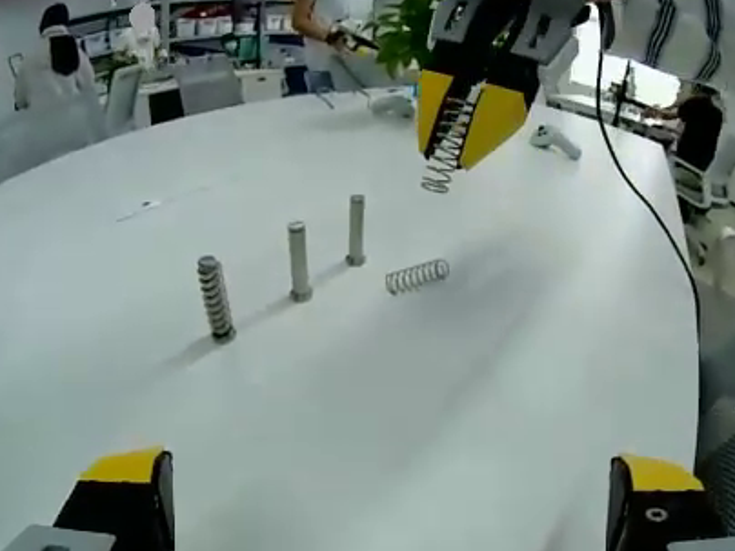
The actual distance between the spot at pixel (x=515, y=184) and the spot at pixel (x=373, y=520) is close to 50 centimetres.
The actual distance between the spot at pixel (x=88, y=122) and the spot at pixel (x=235, y=257) is close to 109 centimetres.
The actual distance between the spot at pixel (x=120, y=22) and the spot at pixel (x=650, y=93) is close to 639 centimetres.
The spot at pixel (x=120, y=22) sits 362 centimetres from the camera.
In this image, the depth of the spot at pixel (x=373, y=520) is roughly 15 centimetres.
